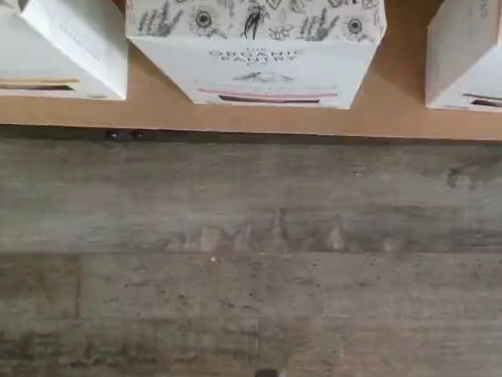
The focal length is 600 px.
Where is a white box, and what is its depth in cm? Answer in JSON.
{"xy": [254, 5], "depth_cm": 28.1}
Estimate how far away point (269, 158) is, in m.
0.527
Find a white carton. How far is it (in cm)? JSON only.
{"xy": [62, 39], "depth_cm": 32.7}
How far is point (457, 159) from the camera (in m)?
0.536
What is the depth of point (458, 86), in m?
0.383
